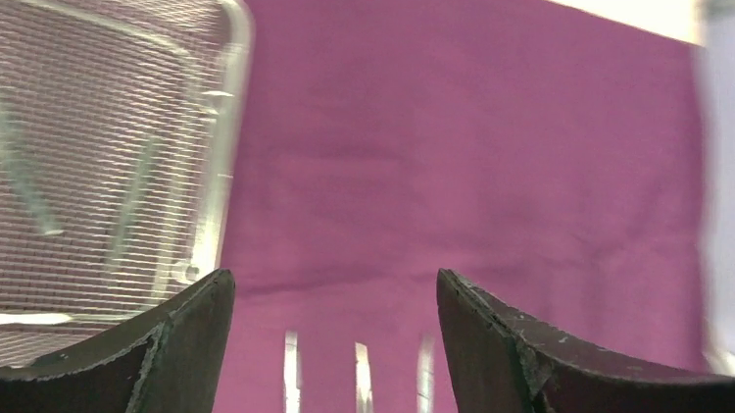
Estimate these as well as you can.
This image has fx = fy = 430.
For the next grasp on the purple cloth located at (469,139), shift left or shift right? right
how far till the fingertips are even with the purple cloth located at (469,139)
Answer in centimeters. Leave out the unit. 27.3
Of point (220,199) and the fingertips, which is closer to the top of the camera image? point (220,199)
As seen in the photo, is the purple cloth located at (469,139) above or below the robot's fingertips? above
